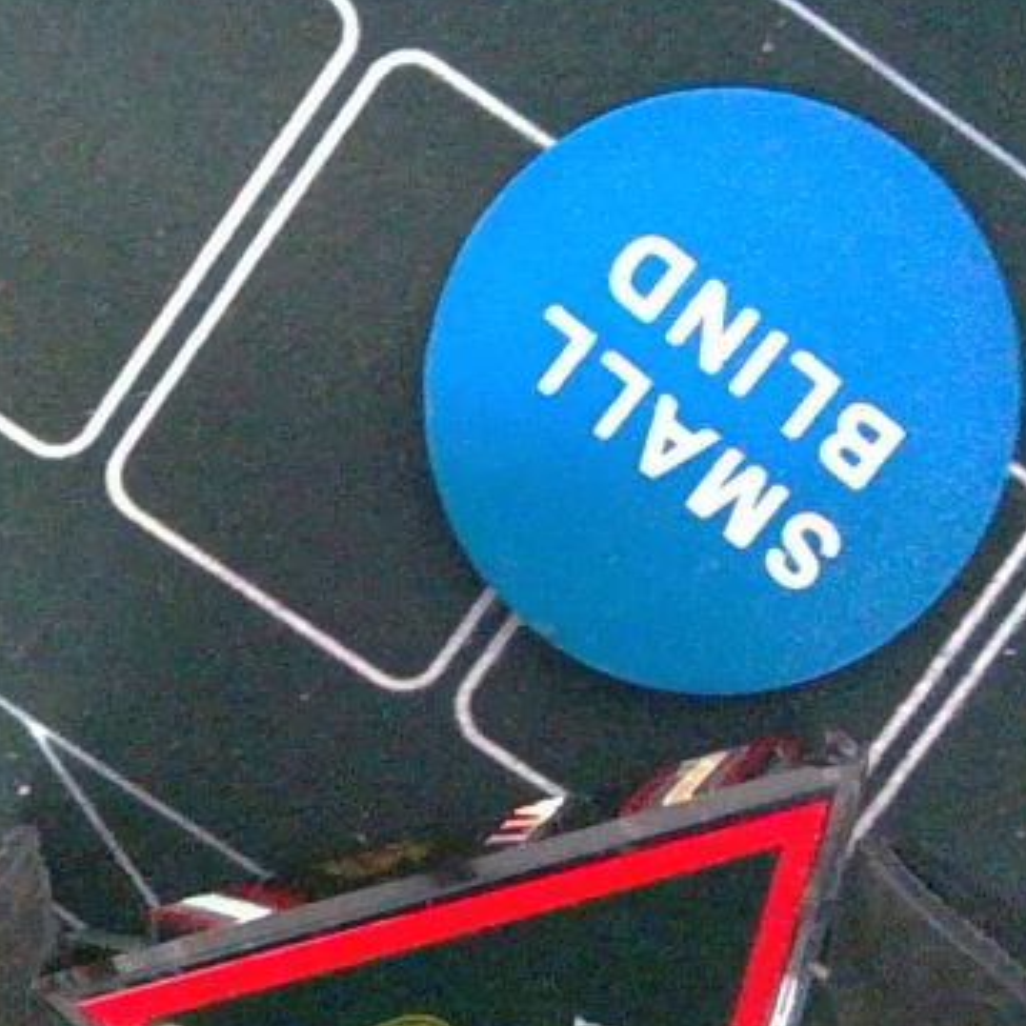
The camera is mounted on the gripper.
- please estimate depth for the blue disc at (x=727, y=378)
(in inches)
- ~3.6 inches
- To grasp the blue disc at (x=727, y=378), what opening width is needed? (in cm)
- ~4.8 centimetres
